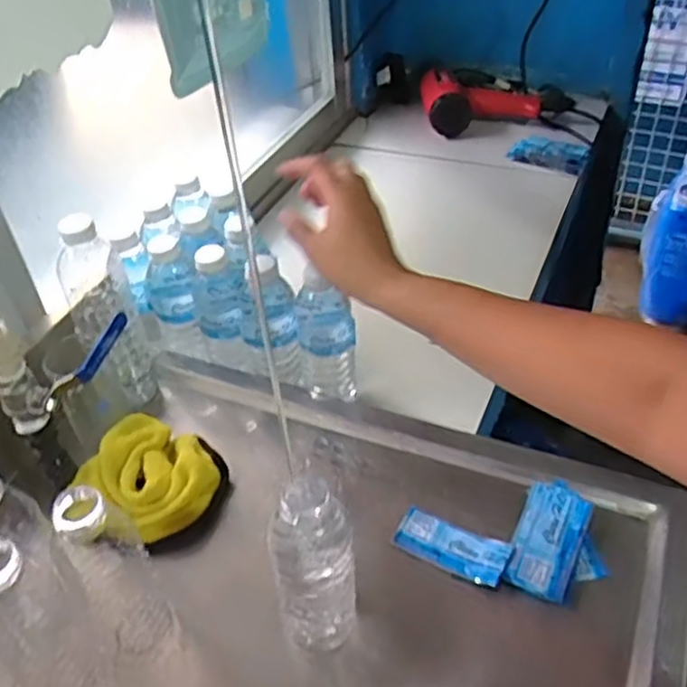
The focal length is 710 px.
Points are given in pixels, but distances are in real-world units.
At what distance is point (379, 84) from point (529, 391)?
937mm

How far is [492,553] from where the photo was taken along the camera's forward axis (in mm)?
589

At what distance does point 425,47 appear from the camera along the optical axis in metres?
1.32

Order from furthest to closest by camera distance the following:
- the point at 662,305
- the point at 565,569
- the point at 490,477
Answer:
the point at 662,305 > the point at 490,477 > the point at 565,569

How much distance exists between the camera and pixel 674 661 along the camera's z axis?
519 mm

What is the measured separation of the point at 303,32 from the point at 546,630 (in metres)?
1.02

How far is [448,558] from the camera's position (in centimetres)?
59.3

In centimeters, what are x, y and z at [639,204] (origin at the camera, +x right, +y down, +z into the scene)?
(94.7, -44.4, 227.6)

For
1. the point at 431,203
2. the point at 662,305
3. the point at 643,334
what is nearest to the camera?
the point at 643,334

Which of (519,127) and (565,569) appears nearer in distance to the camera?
(565,569)

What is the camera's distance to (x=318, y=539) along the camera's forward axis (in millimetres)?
453

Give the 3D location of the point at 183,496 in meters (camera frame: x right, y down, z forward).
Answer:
(-0.142, 0.136, 0.631)

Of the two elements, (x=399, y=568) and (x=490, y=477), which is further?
(x=490, y=477)

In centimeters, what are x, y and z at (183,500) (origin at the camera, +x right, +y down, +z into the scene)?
(-14.2, 13.9, 63.0)

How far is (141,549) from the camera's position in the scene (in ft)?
1.99

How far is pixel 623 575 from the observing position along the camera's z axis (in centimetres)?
57.5

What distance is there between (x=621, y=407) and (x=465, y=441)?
0.24 m

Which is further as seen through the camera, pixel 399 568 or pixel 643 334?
pixel 399 568

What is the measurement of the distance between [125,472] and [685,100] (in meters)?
2.03

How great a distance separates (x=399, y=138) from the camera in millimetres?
1218

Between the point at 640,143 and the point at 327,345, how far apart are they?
6.108 feet

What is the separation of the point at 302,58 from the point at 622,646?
3.425 ft

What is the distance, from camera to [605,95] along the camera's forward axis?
1320 millimetres
